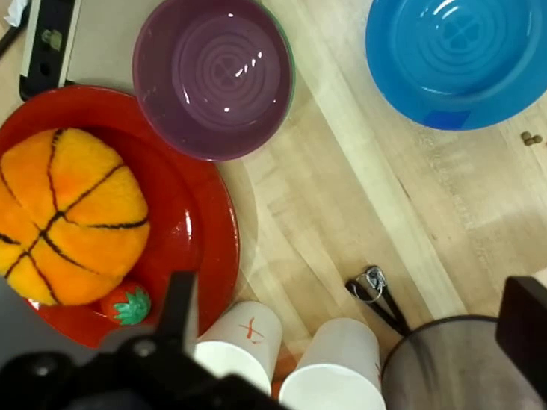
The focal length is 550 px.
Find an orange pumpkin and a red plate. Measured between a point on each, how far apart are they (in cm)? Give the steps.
Orange pumpkin: at (62, 218), depth ≈ 41.5 cm
Red plate: at (199, 226), depth ≈ 48.9 cm
Offset in the image plane ≈ 9.8 cm
Depth offset = 48.9 - 41.5 = 7.4 cm
Straight-line distance = √(offset in the image plane² + depth offset²) = √(9.8² + 7.4²) = 12.3 cm
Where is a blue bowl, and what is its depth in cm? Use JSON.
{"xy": [462, 36], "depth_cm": 37.5}
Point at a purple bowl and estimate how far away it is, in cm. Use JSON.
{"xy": [214, 72], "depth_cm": 43.0}
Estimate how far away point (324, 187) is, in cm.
44.6
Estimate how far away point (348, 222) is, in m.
0.451
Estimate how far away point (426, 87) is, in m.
0.393
